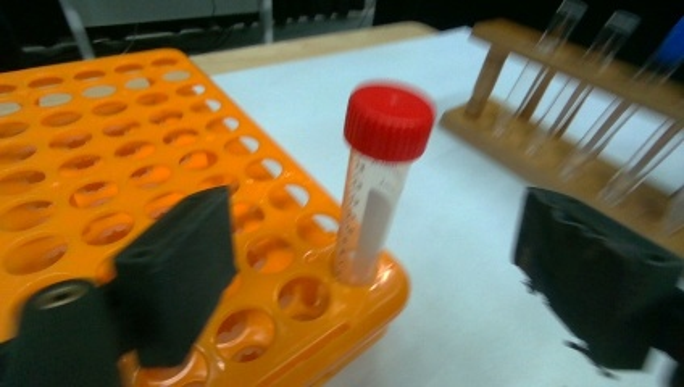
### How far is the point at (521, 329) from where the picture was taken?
Close to 17.3 cm.

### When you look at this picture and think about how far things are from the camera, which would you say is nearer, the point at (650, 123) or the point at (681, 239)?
the point at (681, 239)

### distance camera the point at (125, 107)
19.7 cm or so.

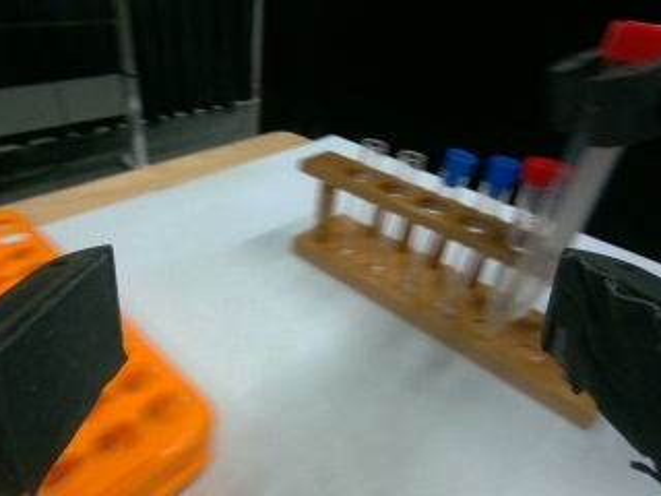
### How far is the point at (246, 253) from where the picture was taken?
Close to 37.9 cm.

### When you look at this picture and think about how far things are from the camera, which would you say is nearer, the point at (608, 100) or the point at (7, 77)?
the point at (608, 100)

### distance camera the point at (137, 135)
170.2 cm or so.

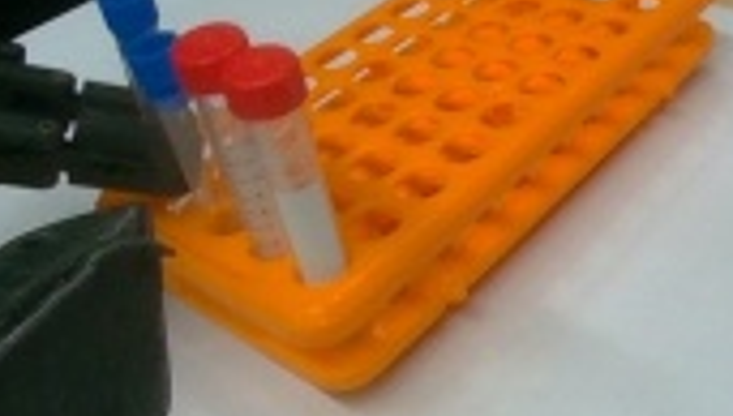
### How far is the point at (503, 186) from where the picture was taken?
Close to 31.2 cm.

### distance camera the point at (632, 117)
35.8 cm or so.

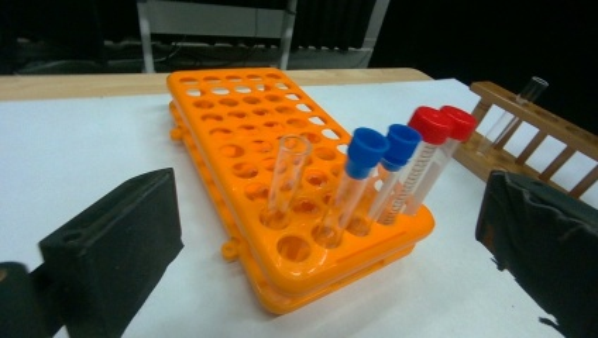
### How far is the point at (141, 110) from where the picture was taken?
Close to 31.9 cm.

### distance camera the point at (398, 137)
14.9 cm or so.

